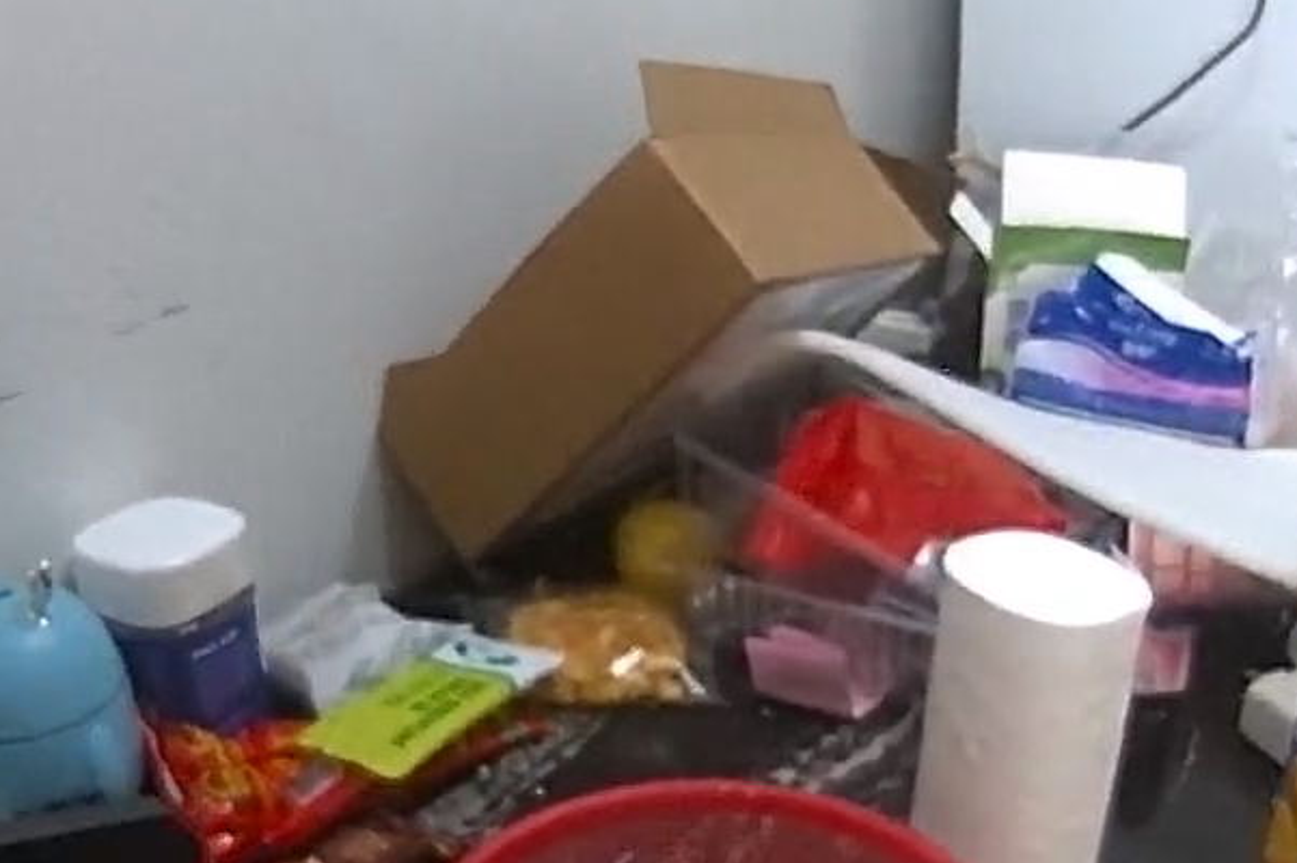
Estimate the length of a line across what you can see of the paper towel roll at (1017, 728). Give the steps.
Real span: about 7.1 cm
Edge pixels: (927, 711), (1122, 749)
Span in pixels = sqrt((1122 - 927)^2 + (749 - 711)^2) = 199 px
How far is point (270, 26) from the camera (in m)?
0.57
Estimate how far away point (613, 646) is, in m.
0.62
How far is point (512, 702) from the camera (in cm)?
60.7
